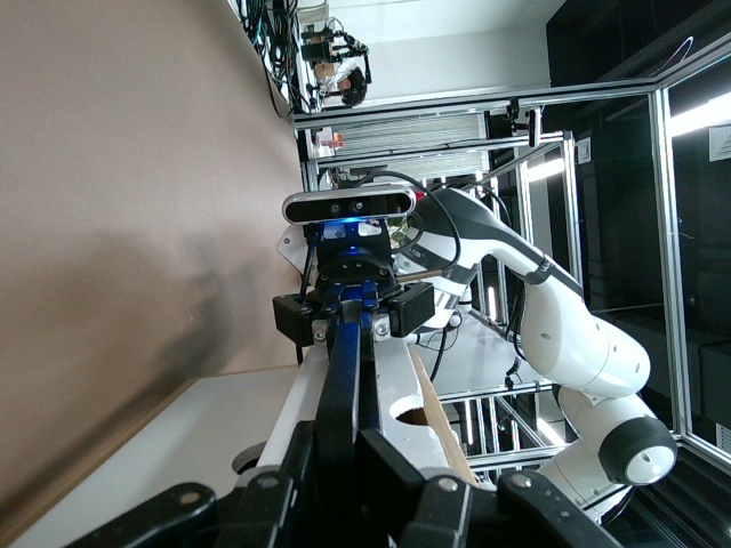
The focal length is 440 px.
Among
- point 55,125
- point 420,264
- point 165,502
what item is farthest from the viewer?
point 420,264

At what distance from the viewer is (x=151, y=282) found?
35.7 centimetres

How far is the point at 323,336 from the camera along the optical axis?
26.9 centimetres

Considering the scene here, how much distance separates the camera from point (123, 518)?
10.2cm

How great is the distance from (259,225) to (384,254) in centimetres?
43.5

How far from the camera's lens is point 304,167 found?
1.737 metres

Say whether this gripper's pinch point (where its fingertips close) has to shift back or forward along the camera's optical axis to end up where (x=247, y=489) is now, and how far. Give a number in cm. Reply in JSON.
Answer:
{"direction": "back", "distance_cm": 5.8}

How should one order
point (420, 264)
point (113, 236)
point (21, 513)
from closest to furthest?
point (21, 513), point (113, 236), point (420, 264)

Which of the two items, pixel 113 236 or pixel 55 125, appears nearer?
pixel 55 125

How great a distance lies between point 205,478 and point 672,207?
5.449ft

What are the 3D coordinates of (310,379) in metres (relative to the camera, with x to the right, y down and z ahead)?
(-0.029, 0.050, 0.220)

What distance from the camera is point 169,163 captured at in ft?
1.371

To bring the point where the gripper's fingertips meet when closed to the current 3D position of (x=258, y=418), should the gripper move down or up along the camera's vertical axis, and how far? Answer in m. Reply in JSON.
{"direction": "down", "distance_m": 0.030}

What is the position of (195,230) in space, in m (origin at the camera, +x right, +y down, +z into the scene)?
(-0.183, -0.052, 0.467)

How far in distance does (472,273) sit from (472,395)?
68.25 inches

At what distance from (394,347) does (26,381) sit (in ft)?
0.620

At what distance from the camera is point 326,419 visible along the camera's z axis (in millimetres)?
152

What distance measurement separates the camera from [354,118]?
1358mm

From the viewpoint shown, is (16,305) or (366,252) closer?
(16,305)

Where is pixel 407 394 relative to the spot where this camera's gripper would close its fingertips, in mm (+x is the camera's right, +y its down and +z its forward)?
(27, -11, 32)

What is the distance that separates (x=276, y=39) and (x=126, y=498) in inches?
44.37

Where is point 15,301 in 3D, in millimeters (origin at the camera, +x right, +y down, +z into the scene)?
(-174, 11, 216)

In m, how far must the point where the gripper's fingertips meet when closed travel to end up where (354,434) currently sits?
0.018

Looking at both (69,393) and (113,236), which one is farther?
(113,236)

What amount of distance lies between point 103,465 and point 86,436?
19 mm

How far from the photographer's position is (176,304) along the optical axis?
0.398m

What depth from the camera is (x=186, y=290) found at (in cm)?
42.5
